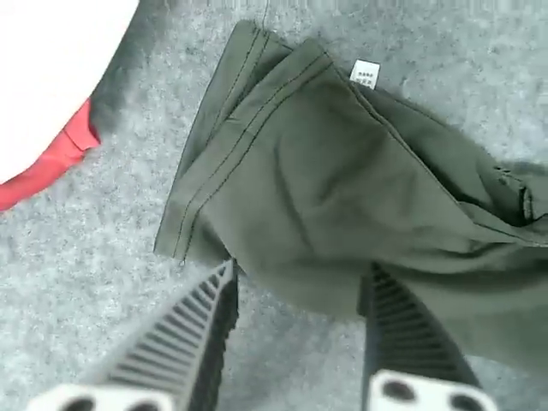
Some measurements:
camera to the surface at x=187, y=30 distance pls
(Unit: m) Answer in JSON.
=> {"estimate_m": 0.200}
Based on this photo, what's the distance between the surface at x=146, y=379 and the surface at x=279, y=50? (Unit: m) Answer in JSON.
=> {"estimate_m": 0.178}
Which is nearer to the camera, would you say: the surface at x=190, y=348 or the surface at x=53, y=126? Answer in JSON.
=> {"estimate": "surface at x=190, y=348"}
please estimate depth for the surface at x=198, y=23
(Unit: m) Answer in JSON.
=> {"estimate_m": 0.199}
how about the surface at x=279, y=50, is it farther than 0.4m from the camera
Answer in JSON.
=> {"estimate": false}
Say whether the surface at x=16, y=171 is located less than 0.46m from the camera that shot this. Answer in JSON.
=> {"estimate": true}
